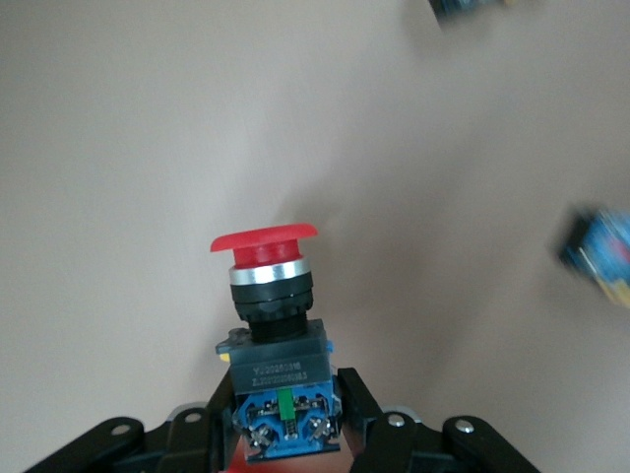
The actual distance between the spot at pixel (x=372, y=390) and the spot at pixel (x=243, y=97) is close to 0.190 metres.
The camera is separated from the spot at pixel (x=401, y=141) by 0.219 metres.
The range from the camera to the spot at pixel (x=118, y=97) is 0.208 metres.
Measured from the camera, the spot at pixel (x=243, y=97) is 0.211 metres away.
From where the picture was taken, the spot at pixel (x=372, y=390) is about 0.236 metres away.
